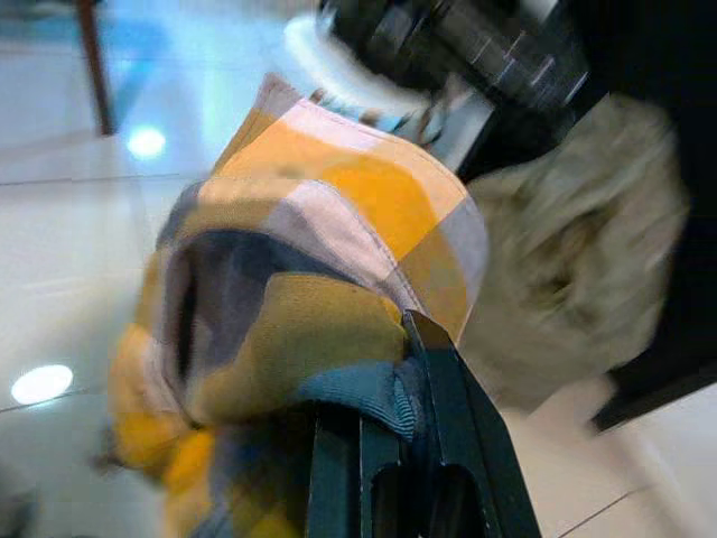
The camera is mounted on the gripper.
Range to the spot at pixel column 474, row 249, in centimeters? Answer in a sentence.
The spot at pixel column 474, row 249 sits 15 centimeters from the camera.
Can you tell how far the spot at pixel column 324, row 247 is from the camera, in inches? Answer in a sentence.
The spot at pixel column 324, row 247 appears at a camera distance of 4 inches.
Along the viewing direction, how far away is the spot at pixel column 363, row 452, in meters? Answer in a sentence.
In this image, the depth of the spot at pixel column 363, row 452 is roughly 0.07 meters.
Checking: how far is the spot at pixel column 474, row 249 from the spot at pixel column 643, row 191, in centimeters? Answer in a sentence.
The actual distance between the spot at pixel column 474, row 249 and the spot at pixel column 643, row 191 is close to 86 centimeters.
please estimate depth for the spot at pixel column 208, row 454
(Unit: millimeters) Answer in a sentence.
The distance between the lens and the spot at pixel column 208, row 454 is 108 millimeters.
